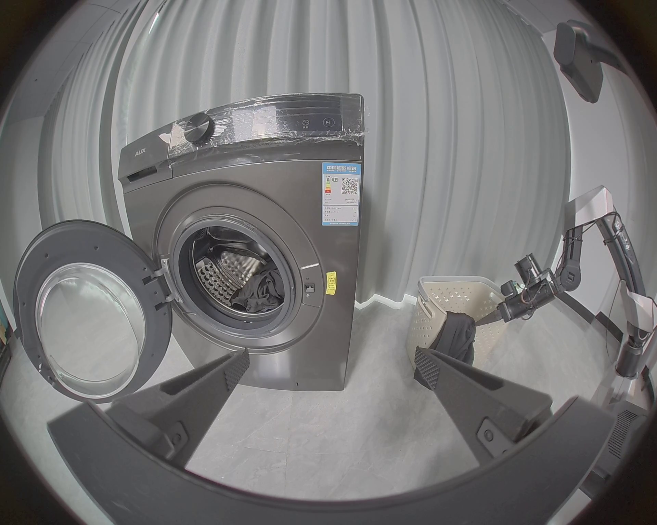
From where the picture was taken, the spot at (403, 183) is about 81.4 centimetres away.
The real-world distance between the spot at (303, 251) and the spot at (221, 254) is approximately 51.2 centimetres.
The vector from the spot at (281, 104) to the spot at (336, 343) has a length of 53.2 centimetres.
